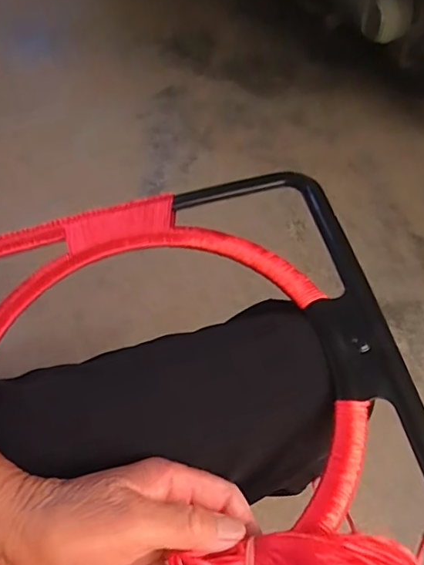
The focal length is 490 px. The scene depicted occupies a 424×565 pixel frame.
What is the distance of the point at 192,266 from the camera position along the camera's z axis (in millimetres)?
1006

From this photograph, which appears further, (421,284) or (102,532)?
(421,284)

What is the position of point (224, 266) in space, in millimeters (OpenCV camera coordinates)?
(21, -28, 1009)

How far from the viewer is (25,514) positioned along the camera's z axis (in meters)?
0.224

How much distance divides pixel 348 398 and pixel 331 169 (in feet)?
2.798

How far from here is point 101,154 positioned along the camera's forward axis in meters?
1.221

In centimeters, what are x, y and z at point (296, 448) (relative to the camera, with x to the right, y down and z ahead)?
(5.2, 10.6, 31.1)

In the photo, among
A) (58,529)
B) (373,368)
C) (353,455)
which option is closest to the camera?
(58,529)

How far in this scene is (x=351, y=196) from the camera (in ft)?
3.471

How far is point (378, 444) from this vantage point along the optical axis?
0.600m

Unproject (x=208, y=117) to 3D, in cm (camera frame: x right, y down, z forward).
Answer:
(-1.5, -38.4, 121.0)

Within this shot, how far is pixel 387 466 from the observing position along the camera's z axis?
1.928ft

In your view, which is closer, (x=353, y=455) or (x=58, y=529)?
(x=58, y=529)

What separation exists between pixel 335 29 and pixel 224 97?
29.0cm

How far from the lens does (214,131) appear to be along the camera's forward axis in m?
1.203

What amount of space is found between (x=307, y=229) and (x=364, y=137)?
24.2cm

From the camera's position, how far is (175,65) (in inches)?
52.53

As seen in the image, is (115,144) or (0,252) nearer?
(0,252)

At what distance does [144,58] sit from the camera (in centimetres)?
139.7

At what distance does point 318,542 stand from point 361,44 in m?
1.206

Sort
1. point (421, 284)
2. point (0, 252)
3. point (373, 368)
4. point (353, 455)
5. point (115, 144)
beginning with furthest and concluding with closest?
point (115, 144) > point (421, 284) > point (0, 252) > point (373, 368) > point (353, 455)

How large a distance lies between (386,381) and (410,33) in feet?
3.214

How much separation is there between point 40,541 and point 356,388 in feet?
0.660
